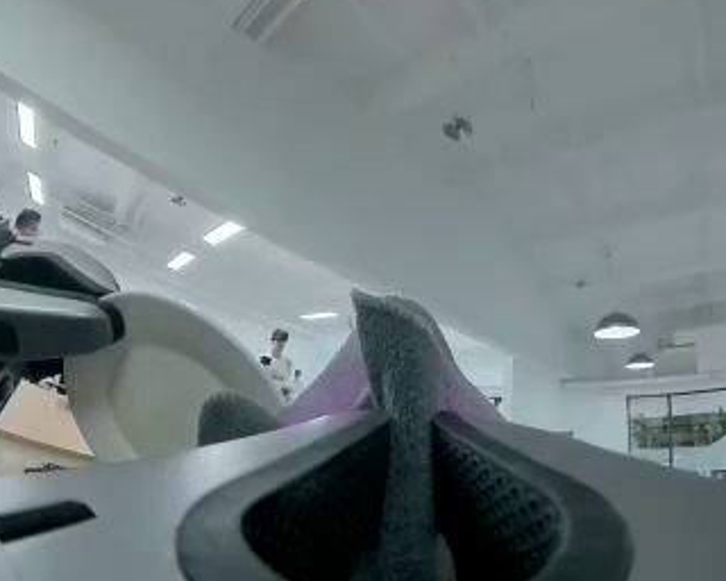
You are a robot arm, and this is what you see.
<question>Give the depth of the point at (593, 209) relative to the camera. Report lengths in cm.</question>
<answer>roughly 336.2 cm</answer>
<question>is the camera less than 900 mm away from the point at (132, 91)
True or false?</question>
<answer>false</answer>
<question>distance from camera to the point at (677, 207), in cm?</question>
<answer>roughly 288.6 cm</answer>
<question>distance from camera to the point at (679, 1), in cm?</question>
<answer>roughly 122.8 cm</answer>
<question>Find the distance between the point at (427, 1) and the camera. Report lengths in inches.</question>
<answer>roughly 72.7 in</answer>
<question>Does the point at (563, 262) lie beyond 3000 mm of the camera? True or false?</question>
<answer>true</answer>
